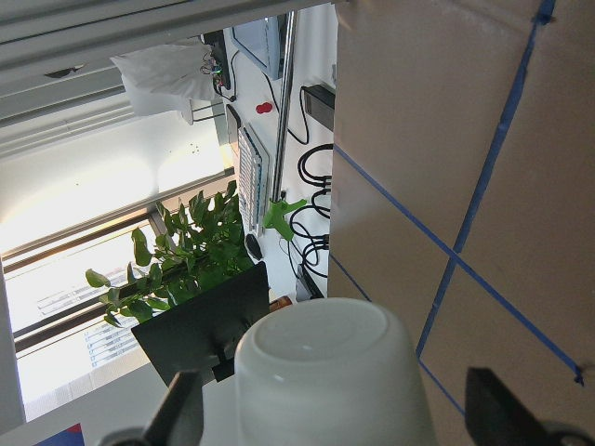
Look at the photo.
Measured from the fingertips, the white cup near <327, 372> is 3 cm away.
